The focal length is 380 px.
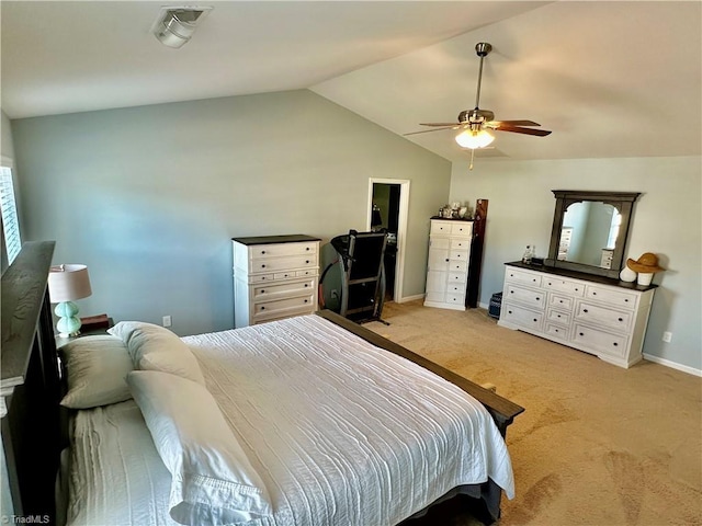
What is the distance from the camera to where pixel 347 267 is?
4.76 meters

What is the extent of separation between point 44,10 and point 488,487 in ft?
8.71

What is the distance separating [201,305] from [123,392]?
2.54m

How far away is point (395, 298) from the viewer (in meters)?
6.00

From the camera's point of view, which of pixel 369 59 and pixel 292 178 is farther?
pixel 292 178

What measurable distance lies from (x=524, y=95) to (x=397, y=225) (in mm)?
2725

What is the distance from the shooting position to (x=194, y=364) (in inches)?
78.3

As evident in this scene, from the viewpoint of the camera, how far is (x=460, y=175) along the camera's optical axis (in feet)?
19.7

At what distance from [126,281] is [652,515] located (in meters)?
4.38

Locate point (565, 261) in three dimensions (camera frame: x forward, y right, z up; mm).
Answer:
(4832, 2706, 21)

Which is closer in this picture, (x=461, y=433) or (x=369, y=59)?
(x=461, y=433)

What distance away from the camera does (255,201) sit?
439 cm

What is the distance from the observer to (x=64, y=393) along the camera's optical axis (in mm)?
1843

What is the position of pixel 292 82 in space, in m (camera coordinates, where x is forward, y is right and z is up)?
(3.88, -0.59, 1.83)

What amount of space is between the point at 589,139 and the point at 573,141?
0.17 m

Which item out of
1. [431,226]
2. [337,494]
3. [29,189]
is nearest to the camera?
[337,494]

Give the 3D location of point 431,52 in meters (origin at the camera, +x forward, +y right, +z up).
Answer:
(3.19, 0.67, 1.76)

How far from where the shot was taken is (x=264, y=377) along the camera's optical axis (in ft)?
7.06

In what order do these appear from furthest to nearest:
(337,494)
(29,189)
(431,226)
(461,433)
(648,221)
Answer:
(431,226) → (648,221) → (29,189) → (461,433) → (337,494)

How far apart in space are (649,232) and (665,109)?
5.02 ft

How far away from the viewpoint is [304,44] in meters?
2.36

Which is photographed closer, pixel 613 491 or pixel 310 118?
pixel 613 491

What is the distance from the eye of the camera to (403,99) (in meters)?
4.25
